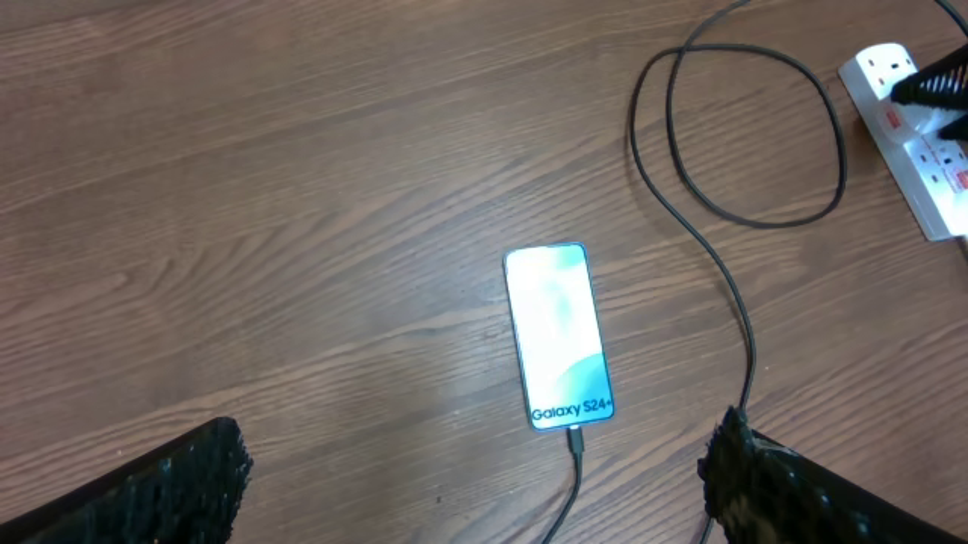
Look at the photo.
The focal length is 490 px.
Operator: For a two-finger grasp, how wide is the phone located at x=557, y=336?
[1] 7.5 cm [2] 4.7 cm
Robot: 1
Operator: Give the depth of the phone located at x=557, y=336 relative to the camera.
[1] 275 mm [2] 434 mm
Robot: 2
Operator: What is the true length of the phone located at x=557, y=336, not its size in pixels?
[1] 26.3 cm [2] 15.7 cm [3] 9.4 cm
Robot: 2
